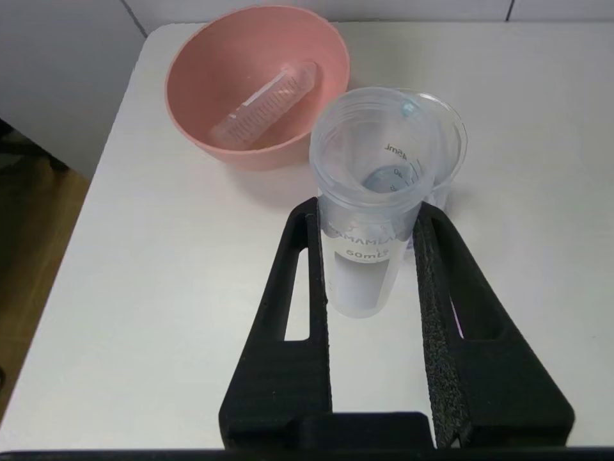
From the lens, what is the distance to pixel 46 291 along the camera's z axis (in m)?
1.198

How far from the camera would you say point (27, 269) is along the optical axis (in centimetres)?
123.5

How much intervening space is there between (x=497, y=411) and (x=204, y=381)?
29.5 centimetres

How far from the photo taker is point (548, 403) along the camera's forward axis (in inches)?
2.53

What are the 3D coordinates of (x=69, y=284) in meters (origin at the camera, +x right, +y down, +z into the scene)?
(-0.210, 0.048, 0.379)

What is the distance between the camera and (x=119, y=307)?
36.1 cm

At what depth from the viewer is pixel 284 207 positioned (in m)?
0.366

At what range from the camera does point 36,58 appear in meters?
0.556

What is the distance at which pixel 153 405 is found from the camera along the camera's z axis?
1.067ft

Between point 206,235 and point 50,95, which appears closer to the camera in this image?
point 206,235

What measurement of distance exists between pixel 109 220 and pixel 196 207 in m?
0.086

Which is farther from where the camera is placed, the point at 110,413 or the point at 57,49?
the point at 57,49

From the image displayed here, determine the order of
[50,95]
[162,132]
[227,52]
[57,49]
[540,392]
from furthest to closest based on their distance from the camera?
[50,95] > [57,49] > [162,132] > [227,52] > [540,392]

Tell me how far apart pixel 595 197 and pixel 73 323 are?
0.447m

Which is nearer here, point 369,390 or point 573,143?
point 369,390

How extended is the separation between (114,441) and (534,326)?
12.81 inches

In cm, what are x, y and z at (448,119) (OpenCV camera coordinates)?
(9.0, -7.0, 25.5)

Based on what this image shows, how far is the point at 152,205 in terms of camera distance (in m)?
0.393

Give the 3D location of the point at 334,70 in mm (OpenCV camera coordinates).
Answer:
(24, -136, 349)

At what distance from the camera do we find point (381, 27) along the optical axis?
0.417 m

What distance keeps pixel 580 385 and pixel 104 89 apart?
658 millimetres

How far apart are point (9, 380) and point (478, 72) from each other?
1.312m

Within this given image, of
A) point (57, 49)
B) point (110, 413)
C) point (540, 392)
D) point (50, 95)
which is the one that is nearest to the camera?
point (540, 392)
